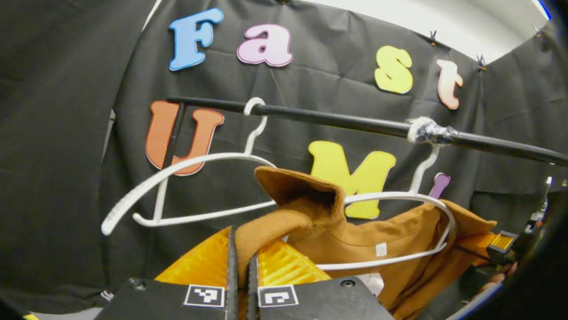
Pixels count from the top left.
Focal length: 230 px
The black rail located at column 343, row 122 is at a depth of 23.8 centimeters.
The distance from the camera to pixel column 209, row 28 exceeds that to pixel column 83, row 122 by 18.3 centimeters.
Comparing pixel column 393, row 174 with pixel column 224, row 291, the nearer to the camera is pixel column 224, row 291.
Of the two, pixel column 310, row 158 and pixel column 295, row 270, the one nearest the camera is pixel column 295, row 270.
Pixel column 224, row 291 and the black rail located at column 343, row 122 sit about 21.5 centimeters from each other.
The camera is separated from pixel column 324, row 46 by 76.0 centimeters.
